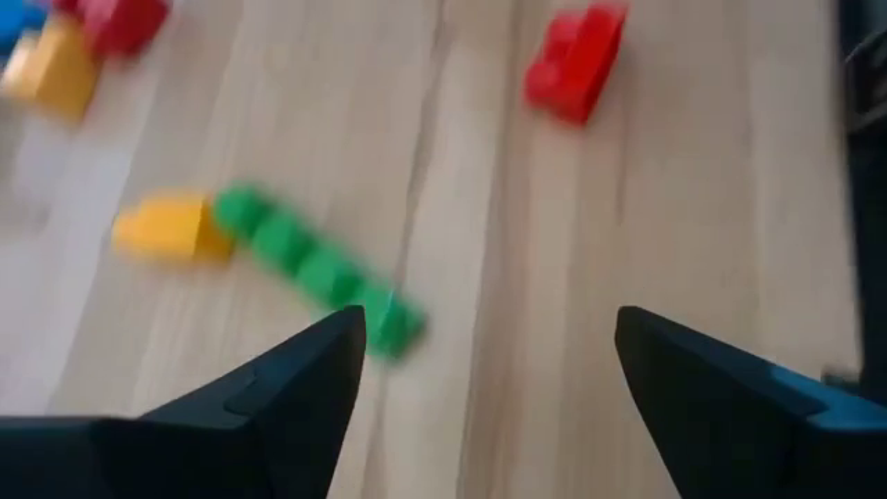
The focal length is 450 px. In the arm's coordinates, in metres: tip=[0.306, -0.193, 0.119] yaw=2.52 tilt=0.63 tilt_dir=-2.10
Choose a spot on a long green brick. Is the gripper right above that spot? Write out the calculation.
Long green brick: pixel (320, 270)
Going straight down, the gripper lands at: (484, 359)
Error right in the picture ≈ -0.078 m
Error up in the picture ≈ 0.040 m
Picture right, in the arm's axes = (cos(yaw), sin(yaw)) = (cos(2.52), sin(2.52)) = (-0.813, 0.582)
Picture up, in the arm's axes = (-sin(yaw), cos(yaw)) = (-0.582, -0.813)
Move = error right × picture right + error up × picture up = -0.078 × (-0.813, 0.582) + 0.040 × (-0.582, -0.813) = (0.040, -0.078) m
Target = tip + move = (0.306, -0.193) + (0.040, -0.078) = (0.346, -0.271) m
Length of the move = √(0.040² + (-0.078)²) = 0.088 m
Lined up (within 0.02 m)? 0.088 ≥ 0.02, so no
